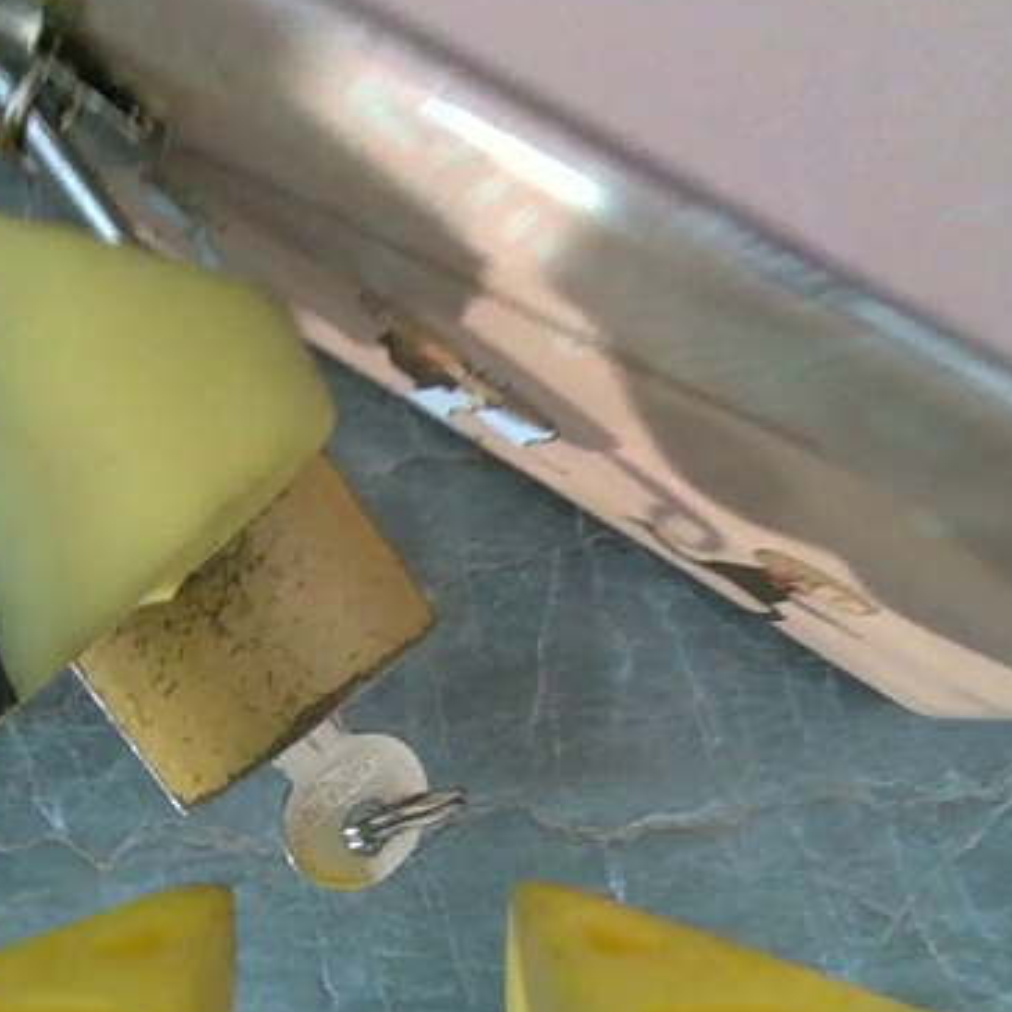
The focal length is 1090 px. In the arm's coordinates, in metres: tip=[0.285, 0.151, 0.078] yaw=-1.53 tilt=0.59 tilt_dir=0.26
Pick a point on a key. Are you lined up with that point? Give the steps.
Key: pixel (356, 802)
Spot straight below the gripper: (437, 827)
Error right in the image ≈ -0.011 m
Error up in the image ≈ 0.003 m
Image right, in the arm's axes = (cos(yaw), sin(yaw)) = (cos(-1.53), sin(-1.53)) = (0.041, -0.999)
Image up, in the arm's axes = (-sin(yaw), cos(yaw)) = (0.999, 0.041)
Move = error right × image right + error up × image up = -0.011 × (0.041, -0.999) + 0.003 × (0.999, 0.041) = (0.003, 0.011) m
Target = tip + move = (0.285, 0.151) + (0.003, 0.011) = (0.288, 0.162) m
Distance to move = √(0.003² + 0.011²) = 0.011 m
Lined up (within 0.02 m)? 0.011 < 0.02, so yes
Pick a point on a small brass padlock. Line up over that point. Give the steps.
Small brass padlock: pixel (264, 622)
Spot straight below the gripper: (437, 827)
Error right in the image ≈ -0.010 m
Error up in the image ≈ 0.027 m
Image right, in the arm's axes = (cos(yaw), sin(yaw)) = (cos(-1.53), sin(-1.53)) = (0.041, -0.999)
Image up, in the arm's axes = (-sin(yaw), cos(yaw)) = (0.999, 0.041)
Move = error right × image right + error up × image up = -0.010 × (0.041, -0.999) + 0.027 × (0.999, 0.041) = (0.027, 0.011) m
Target = tip + move = (0.285, 0.151) + (0.027, 0.011) = (0.312, 0.162) m
Distance to move = √(0.027² + 0.011²) = 0.029 m
Lined up before the move (within 0.02 m)? 0.029 ≥ 0.02, so no
